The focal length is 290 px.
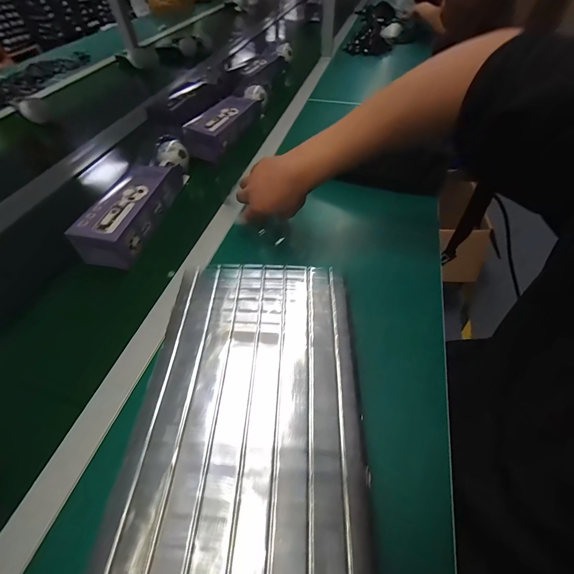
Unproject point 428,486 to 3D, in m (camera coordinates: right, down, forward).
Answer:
(0.136, 0.191, 0.278)

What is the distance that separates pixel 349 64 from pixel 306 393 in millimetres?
1190

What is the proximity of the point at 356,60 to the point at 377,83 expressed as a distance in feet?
0.394

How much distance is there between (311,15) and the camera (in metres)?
1.319

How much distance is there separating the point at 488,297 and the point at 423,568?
1.070 m

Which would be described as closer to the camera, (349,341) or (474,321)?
(349,341)

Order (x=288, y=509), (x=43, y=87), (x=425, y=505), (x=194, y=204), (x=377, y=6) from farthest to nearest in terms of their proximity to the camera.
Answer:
1. (x=377, y=6)
2. (x=43, y=87)
3. (x=194, y=204)
4. (x=425, y=505)
5. (x=288, y=509)

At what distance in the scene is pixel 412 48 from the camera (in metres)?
1.016

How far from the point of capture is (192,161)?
589 millimetres

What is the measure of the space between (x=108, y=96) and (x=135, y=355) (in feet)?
3.278

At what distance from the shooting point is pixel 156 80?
103.3 centimetres

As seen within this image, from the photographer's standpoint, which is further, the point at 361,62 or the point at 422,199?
the point at 361,62

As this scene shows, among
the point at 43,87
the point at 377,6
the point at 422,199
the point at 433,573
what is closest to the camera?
the point at 433,573

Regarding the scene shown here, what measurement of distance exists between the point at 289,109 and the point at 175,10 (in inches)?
35.95

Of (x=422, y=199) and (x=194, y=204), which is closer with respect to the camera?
(x=422, y=199)

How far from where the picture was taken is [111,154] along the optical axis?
28.14 inches

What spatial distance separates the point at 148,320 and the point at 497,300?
116.0 cm

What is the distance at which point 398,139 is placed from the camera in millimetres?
319

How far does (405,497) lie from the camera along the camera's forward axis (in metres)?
0.271

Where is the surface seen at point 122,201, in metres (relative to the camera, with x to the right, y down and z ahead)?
(-0.253, -0.131, 0.446)

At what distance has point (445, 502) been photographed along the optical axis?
0.269 m

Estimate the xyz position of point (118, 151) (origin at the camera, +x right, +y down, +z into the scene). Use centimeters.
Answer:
(-41.2, -33.1, 71.1)

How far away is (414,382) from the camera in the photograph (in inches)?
12.97
